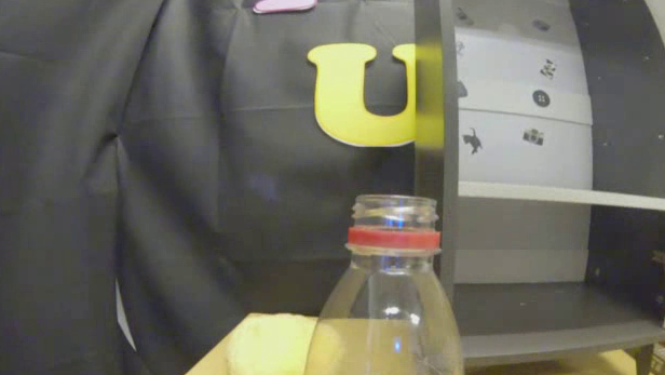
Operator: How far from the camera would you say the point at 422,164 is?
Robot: About 20.6 in from the camera.
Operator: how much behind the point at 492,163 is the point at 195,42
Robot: Approximately 10.2 in.
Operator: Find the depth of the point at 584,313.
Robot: That's 14.9 in.
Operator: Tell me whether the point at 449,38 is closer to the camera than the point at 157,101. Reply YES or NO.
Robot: YES
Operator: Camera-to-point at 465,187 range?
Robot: It's 13.4 in away.
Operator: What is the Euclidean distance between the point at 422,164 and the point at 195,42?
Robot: They're about 30.8 in apart.
